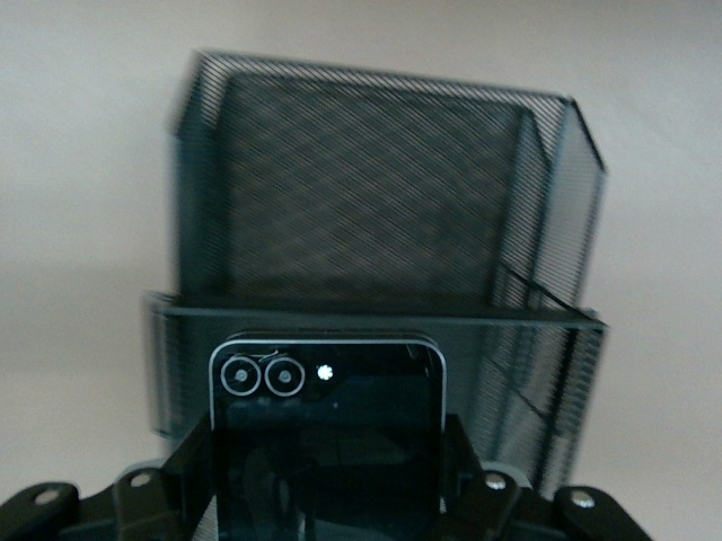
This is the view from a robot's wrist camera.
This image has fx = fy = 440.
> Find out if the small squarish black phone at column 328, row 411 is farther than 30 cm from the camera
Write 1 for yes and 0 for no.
0
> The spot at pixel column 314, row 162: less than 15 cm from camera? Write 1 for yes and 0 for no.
0
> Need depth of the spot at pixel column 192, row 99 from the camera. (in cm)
About 23.9 cm.
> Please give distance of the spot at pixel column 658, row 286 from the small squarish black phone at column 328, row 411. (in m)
About 0.407 m.
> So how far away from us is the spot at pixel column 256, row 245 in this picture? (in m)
About 0.362 m.
